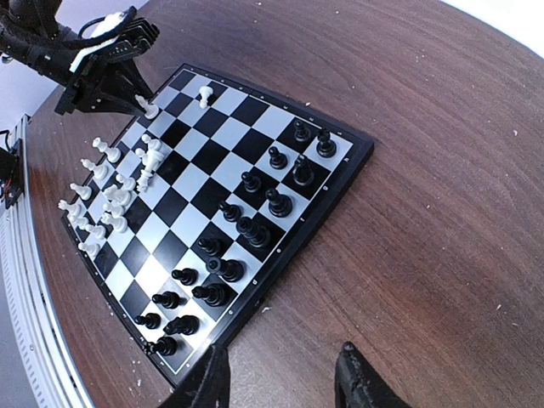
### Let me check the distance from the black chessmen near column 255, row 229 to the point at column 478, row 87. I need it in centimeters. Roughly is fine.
28 centimeters

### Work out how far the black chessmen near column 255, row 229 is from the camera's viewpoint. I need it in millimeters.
206 millimeters

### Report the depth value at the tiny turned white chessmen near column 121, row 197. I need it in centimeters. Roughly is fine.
28 centimeters

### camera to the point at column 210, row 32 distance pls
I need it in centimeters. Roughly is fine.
40 centimeters

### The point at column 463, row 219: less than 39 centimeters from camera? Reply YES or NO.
YES

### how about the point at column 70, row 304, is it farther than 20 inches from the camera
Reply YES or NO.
NO

